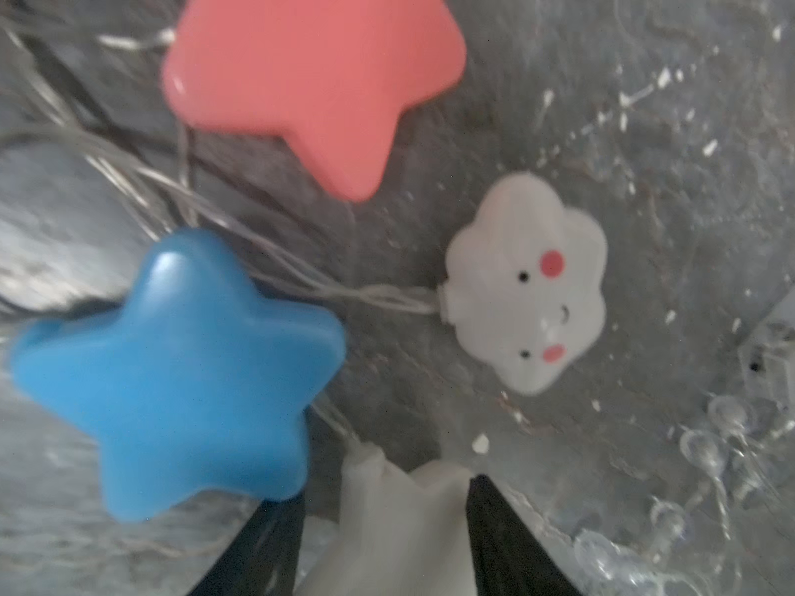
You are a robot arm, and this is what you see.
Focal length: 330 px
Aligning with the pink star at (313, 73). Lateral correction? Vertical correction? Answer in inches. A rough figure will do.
In the wrist camera view, aligning the jaws with the pink star at (313, 73) takes a move of 1 inch to the left and 4 inches up.
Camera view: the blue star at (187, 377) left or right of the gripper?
Aligning the TCP with the blue star at (187, 377) requires a shift to the left.
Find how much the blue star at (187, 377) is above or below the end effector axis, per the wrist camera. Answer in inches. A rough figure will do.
In the tool frame, the up-or-down offset from the tool line to the blue star at (187, 377) is 2 inches up.
